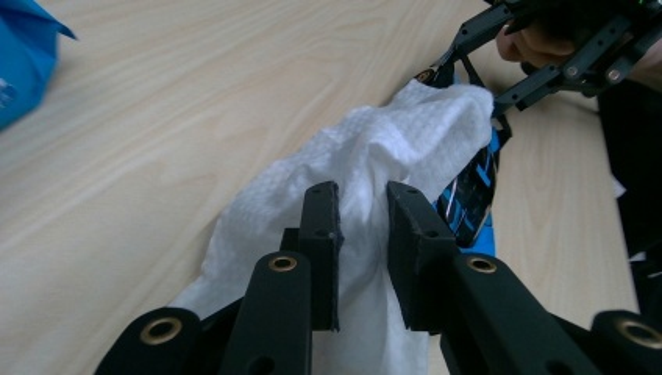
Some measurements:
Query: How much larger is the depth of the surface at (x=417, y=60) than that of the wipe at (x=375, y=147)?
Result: Something like 17.8 centimetres.
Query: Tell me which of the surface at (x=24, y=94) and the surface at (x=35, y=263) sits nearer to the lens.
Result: The surface at (x=35, y=263) is closest.
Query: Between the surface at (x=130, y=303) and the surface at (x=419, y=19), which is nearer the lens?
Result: It's the surface at (x=130, y=303).
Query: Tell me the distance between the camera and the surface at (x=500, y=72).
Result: The surface at (x=500, y=72) sits about 32.4 centimetres away.
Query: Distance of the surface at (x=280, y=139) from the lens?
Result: The camera is 17.8 centimetres from the surface at (x=280, y=139).
